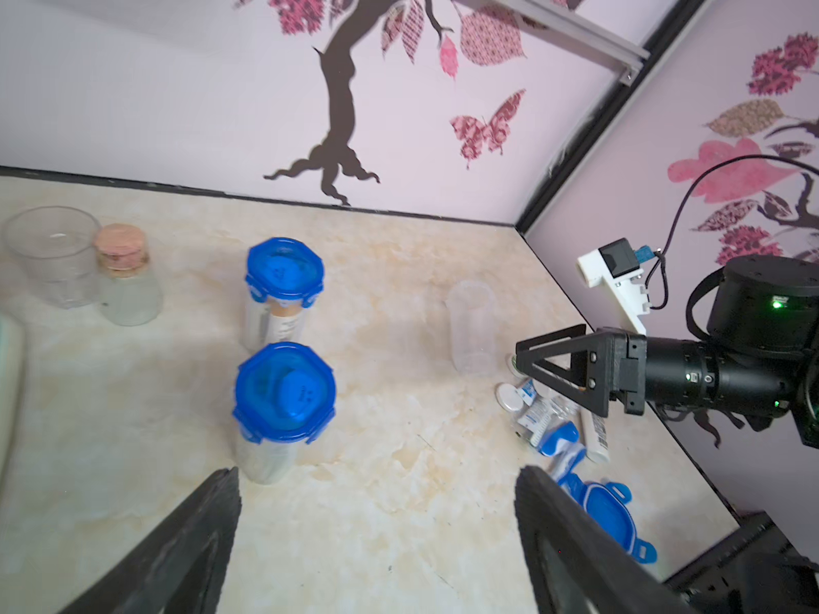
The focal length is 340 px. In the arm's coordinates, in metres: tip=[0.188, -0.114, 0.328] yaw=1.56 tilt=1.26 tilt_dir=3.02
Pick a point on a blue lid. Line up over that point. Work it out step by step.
Blue lid: pixel (285, 382)
Spot straight below the gripper: (262, 601)
Error right in the image ≈ -0.020 m (measured in the arm's xy plane; from this camera angle, the point appears right of the landing spot)
Error up in the image ≈ 0.126 m
Image right, in the arm's axes = (cos(yaw), sin(yaw)) = (cos(1.56), sin(1.56)) = (0.011, 1.000)
Image up, in the arm's axes = (-sin(yaw), cos(yaw)) = (-1.000, 0.011)
Move = error right × image right + error up × image up = -0.020 × (0.011, 1.000) + 0.126 × (-1.000, 0.011) = (-0.126, -0.019) m
Target = tip + move = (0.188, -0.114) + (-0.126, -0.019) = (0.062, -0.133) m
Length of the move = √((-0.126)² + (-0.019)²) = 0.127 m
Lined up to begin with (within 0.02 m)? 0.127 ≥ 0.02, so no
